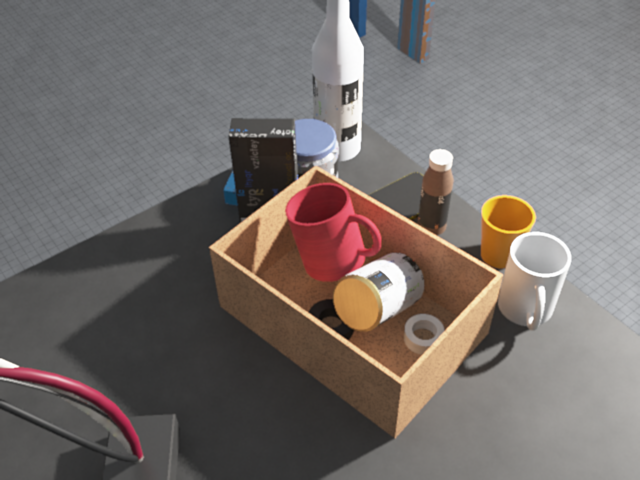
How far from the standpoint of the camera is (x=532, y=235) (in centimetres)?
96.7

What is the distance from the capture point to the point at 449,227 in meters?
1.12

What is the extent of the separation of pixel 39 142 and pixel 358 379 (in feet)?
7.08

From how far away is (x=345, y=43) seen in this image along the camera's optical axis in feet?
3.52

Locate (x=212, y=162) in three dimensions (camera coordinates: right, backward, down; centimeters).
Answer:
(-37.1, -259.4, -26.8)

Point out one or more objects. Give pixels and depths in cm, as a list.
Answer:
- cup [505,219]: 106.3 cm

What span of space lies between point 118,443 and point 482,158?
1.98 metres

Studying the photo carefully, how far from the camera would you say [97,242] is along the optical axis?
1.11 metres

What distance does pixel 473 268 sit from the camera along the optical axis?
0.92 metres

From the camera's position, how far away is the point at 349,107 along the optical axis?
114.6 centimetres

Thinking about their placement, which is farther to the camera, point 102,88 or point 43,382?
point 102,88

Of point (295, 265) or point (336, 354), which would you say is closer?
point (336, 354)

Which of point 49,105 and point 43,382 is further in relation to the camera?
point 49,105

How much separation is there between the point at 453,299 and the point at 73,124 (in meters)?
2.12

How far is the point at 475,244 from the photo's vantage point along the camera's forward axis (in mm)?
1094

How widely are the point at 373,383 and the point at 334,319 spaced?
0.17 metres

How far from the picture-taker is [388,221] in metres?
0.99

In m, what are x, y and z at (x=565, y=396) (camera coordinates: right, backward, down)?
(0.301, -0.922, 0.192)
